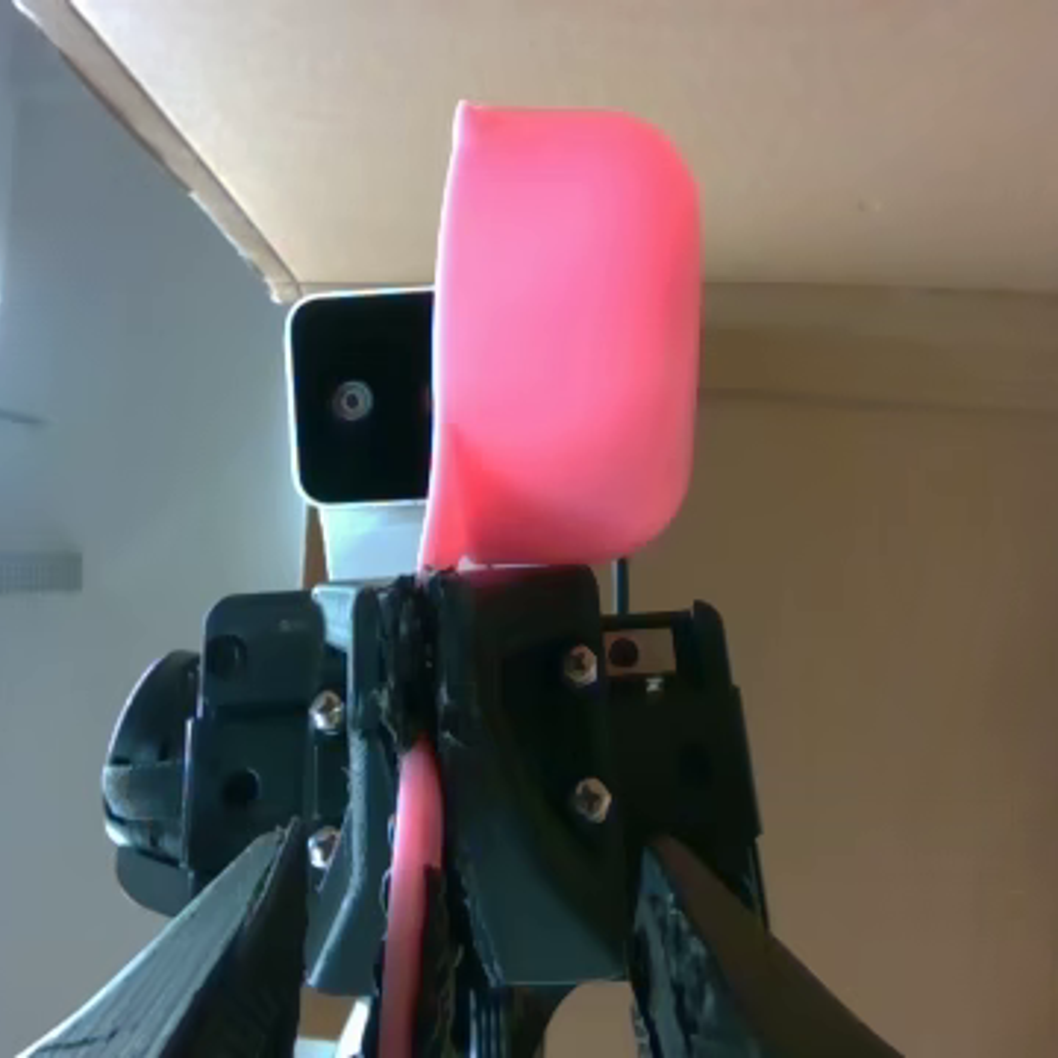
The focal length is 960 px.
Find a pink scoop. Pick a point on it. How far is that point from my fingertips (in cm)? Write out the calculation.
Where the fingertips would meet: pixel (470, 877), depth ≈ 9.5 cm
Pink scoop: pixel (562, 377), depth ≈ 11.8 cm
Forward = object depth − fingertip depth = 11.8 − 9.5 = 2.3 cm
Right of the fingertips ≈ 1.1 cm
Down from the fingertips ≈ -5.3 cm
Distance = √(forward² + right² + down²) = √(2.3² + 1.1² + (-5.3)²) = 5.9 cm
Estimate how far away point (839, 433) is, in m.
0.889
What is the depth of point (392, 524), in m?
0.185
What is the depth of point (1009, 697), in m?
0.860
